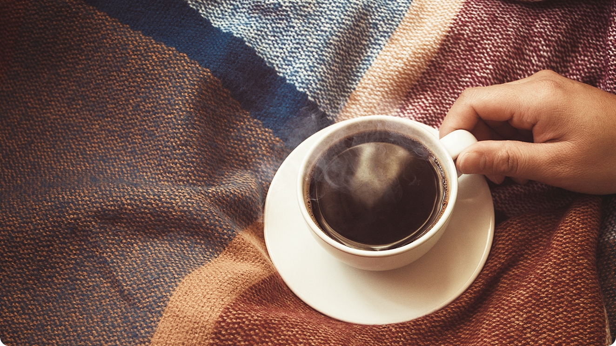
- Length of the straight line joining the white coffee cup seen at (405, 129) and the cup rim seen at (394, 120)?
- 1.2 centimetres
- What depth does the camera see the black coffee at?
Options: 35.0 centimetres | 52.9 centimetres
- 35.0 centimetres
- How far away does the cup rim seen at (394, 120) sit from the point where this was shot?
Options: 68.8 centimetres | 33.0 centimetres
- 33.0 centimetres
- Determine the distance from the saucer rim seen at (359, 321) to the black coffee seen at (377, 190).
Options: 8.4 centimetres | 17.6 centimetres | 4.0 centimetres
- 8.4 centimetres
